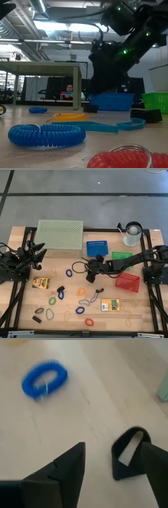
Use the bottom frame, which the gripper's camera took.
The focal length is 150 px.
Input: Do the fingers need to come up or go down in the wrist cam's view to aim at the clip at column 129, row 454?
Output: down
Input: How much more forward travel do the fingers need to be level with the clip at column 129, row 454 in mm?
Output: 36 mm
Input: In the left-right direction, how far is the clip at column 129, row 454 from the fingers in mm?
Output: right 17 mm
